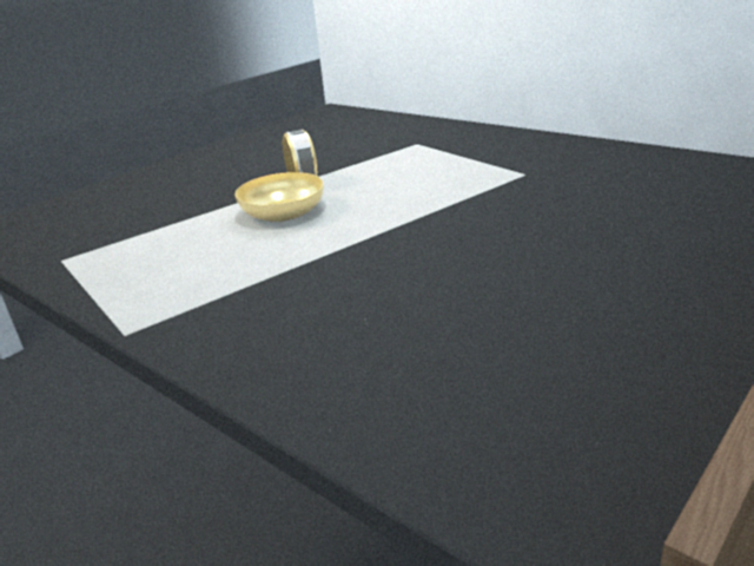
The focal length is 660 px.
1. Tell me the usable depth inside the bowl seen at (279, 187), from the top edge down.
3 cm
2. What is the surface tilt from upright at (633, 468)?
90°
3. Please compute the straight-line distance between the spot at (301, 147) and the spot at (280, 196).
8 cm
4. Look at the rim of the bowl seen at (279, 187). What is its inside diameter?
13 cm
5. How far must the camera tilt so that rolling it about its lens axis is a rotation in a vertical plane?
29°
